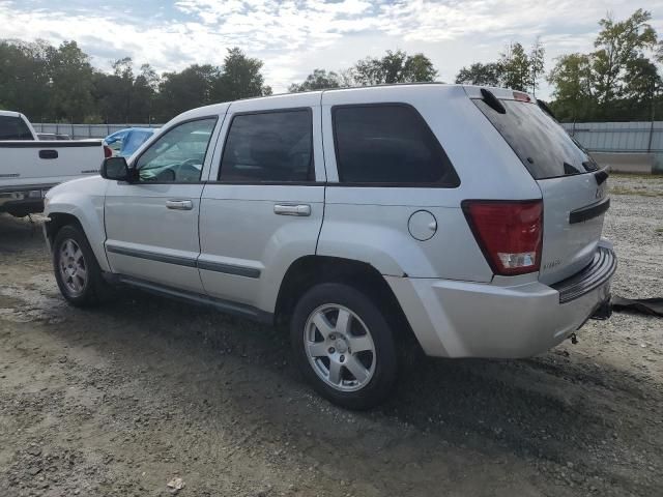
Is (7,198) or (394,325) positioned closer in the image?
(394,325)

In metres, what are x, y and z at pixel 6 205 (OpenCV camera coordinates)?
(-4.56, -0.60, 7.63)

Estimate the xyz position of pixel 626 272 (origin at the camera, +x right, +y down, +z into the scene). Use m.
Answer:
(3.29, 0.27, 6.07)

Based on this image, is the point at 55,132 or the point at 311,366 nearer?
the point at 311,366

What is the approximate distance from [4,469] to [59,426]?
15.9 inches

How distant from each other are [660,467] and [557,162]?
1673 millimetres

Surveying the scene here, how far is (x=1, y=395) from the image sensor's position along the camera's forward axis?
3.52m

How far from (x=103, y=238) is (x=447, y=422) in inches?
128

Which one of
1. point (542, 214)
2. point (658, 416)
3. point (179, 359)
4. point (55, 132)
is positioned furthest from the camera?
point (55, 132)

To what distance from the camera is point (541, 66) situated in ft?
137

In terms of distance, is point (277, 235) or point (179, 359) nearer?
point (277, 235)

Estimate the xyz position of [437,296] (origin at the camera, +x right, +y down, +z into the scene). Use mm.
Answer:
(548, 248, 2803)

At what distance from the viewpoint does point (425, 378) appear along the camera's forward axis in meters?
3.69

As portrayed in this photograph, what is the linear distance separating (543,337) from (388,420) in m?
1.03

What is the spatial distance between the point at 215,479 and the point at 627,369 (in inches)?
113

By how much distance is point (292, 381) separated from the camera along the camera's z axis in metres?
3.69

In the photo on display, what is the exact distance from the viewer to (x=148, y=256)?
4.29 metres

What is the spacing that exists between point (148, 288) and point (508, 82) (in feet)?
138

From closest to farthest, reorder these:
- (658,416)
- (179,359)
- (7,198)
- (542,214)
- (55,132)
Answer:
1. (542,214)
2. (658,416)
3. (179,359)
4. (7,198)
5. (55,132)

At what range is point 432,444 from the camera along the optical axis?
2.97m

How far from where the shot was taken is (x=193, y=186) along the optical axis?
3932 millimetres

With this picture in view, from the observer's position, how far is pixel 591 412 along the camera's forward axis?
3244 mm

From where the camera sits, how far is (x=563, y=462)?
2.79m
